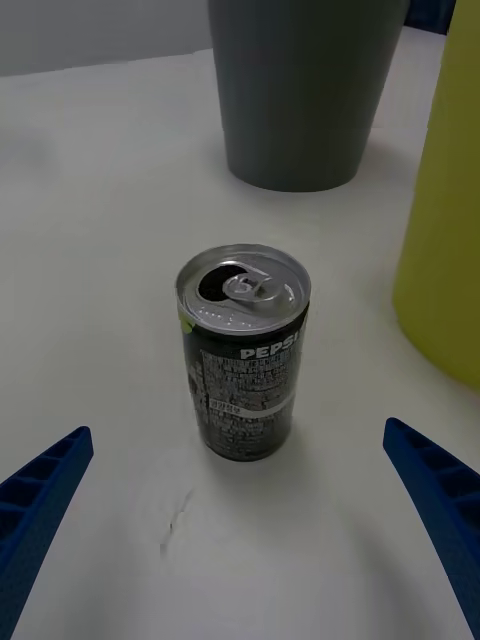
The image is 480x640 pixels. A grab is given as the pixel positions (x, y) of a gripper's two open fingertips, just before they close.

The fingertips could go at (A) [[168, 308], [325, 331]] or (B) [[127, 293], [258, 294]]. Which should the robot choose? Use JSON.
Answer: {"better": "A", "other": "finger_hits_object"}

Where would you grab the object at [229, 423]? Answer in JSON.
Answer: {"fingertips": [[157, 332], [326, 340]]}

